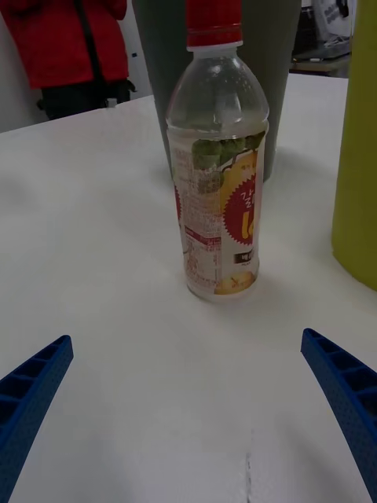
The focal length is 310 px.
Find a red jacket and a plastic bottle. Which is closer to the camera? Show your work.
Red jacket: pixel (71, 39), depth ~ 109.6 cm
Plastic bottle: pixel (217, 166), depth ~ 19.6 cm
Comparison: 19.6 < 109.6
Closer: plastic bottle
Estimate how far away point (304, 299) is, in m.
0.266
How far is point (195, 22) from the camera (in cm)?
16.7
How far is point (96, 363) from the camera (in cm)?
22.6
